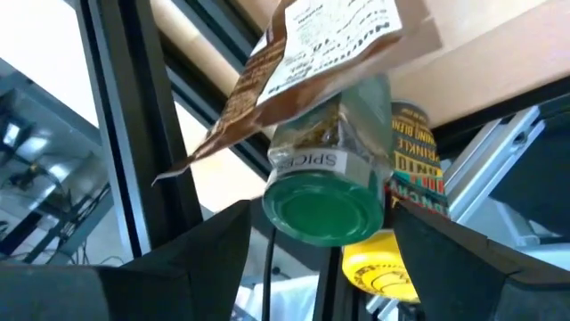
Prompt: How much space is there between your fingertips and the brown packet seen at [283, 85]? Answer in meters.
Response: 0.052 m

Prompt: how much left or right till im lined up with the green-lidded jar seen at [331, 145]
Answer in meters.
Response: right 0.005 m

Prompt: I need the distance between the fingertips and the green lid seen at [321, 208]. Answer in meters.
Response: 0.007 m

